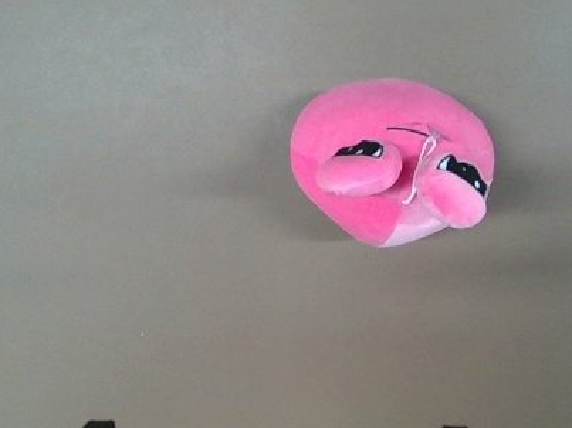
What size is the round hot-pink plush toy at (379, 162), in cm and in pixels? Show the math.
Actual size ≈ 17.6 cm
Edge pixels: (299, 183), (489, 135)
Apparent size = √((489 - 299)² + (183 - 135)²) = 196 px
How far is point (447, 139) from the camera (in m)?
0.436
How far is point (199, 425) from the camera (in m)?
0.663
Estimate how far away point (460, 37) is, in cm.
53.7
